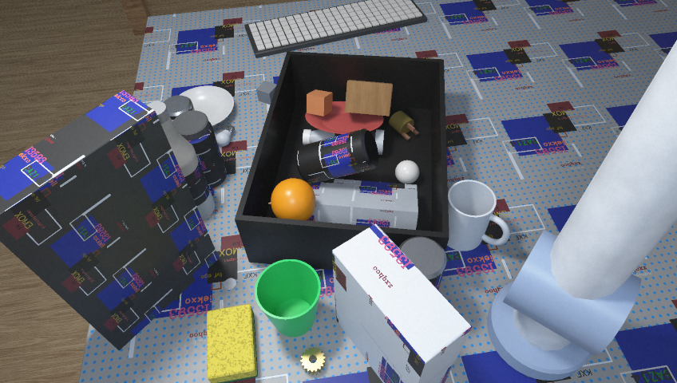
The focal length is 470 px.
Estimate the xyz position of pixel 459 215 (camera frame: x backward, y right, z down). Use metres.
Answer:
(-0.703, 0.180, 0.036)

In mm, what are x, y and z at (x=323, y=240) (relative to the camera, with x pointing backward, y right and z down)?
(-686, -21, 71)

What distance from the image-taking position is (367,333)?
0.587 m

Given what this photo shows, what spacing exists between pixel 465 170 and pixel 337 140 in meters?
0.272

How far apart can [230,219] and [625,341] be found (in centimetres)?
63.3

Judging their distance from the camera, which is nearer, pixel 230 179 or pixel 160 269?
pixel 160 269

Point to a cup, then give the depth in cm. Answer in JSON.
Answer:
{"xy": [289, 296], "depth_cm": 71.2}

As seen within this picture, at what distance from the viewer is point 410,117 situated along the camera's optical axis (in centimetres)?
96.1

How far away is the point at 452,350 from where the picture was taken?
50.5cm

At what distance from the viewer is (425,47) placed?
1.114 meters

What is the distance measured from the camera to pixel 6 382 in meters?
1.429

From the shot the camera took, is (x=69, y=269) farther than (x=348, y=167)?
No

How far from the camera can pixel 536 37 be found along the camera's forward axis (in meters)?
1.127

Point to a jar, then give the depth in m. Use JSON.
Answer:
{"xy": [203, 144], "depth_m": 0.773}

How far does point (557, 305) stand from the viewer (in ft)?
1.764

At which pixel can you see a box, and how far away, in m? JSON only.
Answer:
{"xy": [394, 311], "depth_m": 0.495}

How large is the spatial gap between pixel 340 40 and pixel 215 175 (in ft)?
1.655

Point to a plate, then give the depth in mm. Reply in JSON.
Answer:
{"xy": [343, 120], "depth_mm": 898}

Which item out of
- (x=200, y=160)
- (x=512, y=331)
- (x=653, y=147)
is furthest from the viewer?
(x=200, y=160)

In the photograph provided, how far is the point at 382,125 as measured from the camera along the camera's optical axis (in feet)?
3.113

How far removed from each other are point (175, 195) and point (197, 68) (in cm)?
56.5
